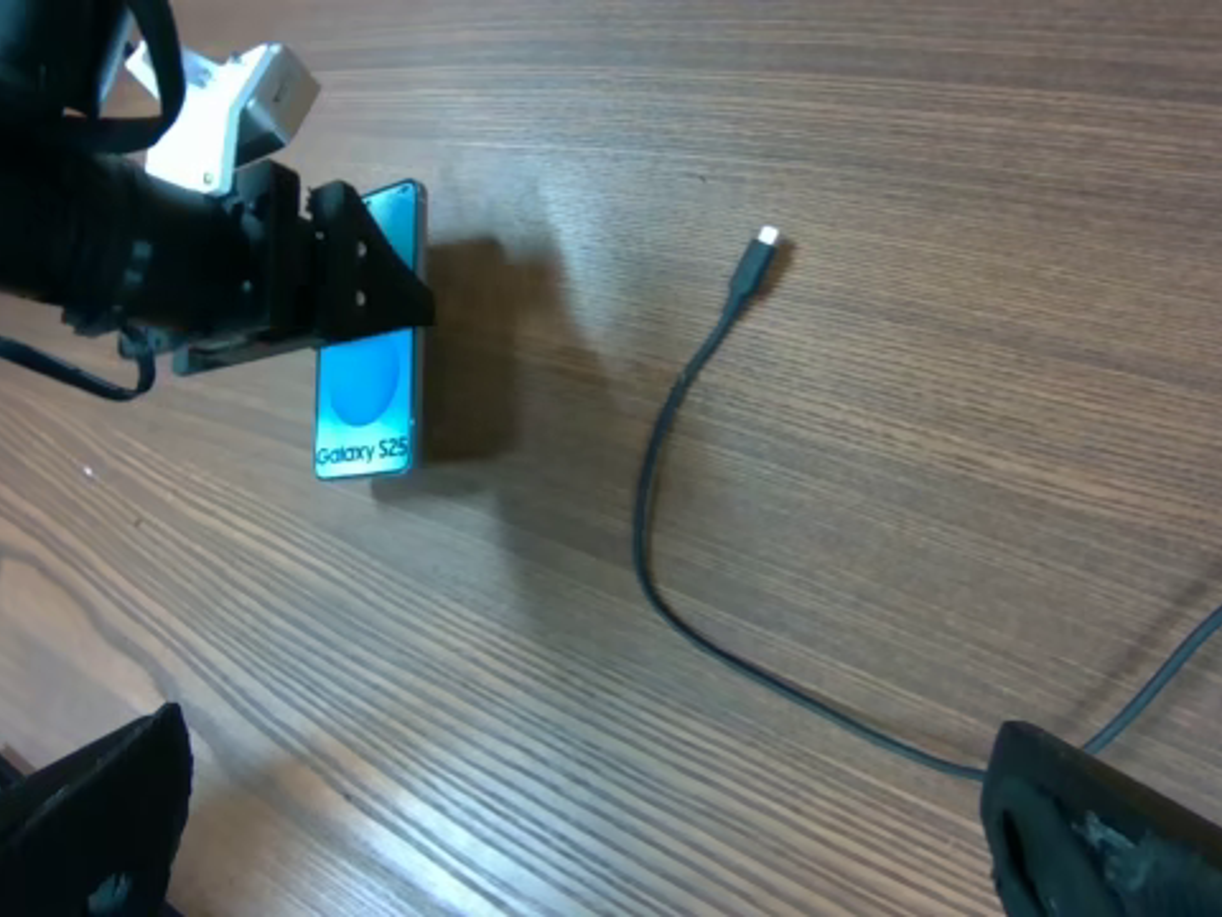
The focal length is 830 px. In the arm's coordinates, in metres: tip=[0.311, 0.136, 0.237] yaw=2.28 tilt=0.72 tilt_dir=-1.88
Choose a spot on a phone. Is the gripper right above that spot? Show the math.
Phone: pixel (367, 441)
Spot straight below the gripper: (861, 650)
Error right in the picture ~ -0.214 m
Error up in the picture ~ 0.090 m
Picture right, in the arm's axes = (cos(yaw), sin(yaw)) = (cos(2.28), sin(2.28)) = (-0.651, 0.759)
Picture up, in the arm's axes = (-sin(yaw), cos(yaw)) = (-0.759, -0.651)
Move = error right * picture right + error up * picture up = -0.214 * (-0.651, 0.759) + 0.090 * (-0.759, -0.651) = (0.071, -0.221) m
Target = tip + move = (0.311, 0.136) + (0.071, -0.221) = (0.382, -0.085) m
Distance to move = sqrt(0.071**2 + (-0.221)**2) = 0.232 m
Lined up (within 0.02 m)? 0.232 >= 0.02, so no
